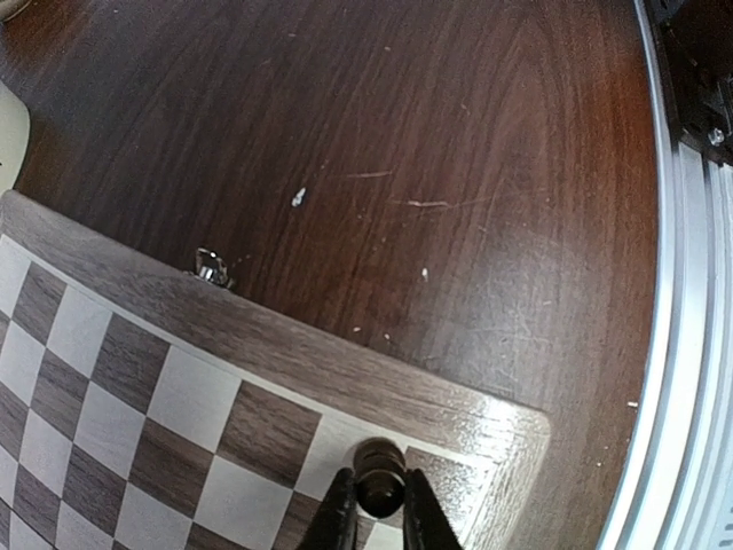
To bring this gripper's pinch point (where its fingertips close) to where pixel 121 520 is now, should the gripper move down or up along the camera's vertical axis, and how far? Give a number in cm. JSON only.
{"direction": "down", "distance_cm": 4.0}

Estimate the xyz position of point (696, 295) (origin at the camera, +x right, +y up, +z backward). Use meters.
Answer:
(0.176, -0.005, -0.162)

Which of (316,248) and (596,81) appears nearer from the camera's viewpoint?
(316,248)

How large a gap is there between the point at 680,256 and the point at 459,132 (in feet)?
0.458

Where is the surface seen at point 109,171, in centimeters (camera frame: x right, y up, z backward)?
(-14.2, 6.1, -16.5)

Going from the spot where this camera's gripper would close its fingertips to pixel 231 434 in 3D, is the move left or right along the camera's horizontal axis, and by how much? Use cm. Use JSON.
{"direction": "left", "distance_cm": 5.2}

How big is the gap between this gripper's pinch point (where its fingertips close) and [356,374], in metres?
0.042

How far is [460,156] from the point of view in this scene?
172 mm

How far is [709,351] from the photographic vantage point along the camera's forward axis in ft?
0.510

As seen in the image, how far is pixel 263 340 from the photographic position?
5.05 inches

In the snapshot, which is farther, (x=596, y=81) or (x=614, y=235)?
(x=596, y=81)

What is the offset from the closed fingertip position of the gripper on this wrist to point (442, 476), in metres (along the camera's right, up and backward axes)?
(0.022, -0.013, -0.028)

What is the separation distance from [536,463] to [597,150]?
0.526 ft

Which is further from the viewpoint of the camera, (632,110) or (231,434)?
(632,110)

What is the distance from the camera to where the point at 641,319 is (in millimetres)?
159

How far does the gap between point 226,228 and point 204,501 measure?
0.371 ft

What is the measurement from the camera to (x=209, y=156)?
0.168 meters

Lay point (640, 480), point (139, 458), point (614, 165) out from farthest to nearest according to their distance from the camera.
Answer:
point (614, 165) → point (640, 480) → point (139, 458)

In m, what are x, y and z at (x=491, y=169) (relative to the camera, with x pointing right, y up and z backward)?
(0.054, 0.055, -0.171)

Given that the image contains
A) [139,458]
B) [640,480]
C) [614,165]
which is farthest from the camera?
[614,165]

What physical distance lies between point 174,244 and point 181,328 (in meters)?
0.051

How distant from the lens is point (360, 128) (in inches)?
6.80

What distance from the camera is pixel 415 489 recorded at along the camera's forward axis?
0.080 m

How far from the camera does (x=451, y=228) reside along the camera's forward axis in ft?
0.539

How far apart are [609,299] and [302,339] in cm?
14.0

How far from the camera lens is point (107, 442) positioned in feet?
0.384

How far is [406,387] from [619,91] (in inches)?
8.65
